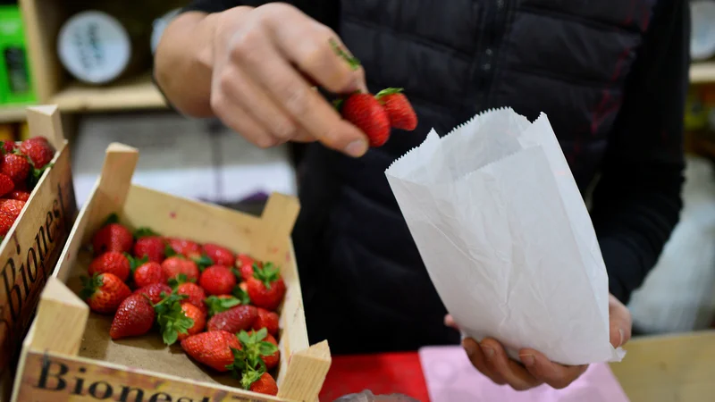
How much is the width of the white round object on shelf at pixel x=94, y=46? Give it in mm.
Maybe 103 mm.

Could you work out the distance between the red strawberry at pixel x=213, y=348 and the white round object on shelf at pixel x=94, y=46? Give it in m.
My estimate is 0.789 m.

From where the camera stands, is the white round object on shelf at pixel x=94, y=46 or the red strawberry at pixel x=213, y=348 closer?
The red strawberry is nearer the lens.

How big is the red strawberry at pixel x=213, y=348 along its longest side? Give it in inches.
It comes to about 1.6 in.

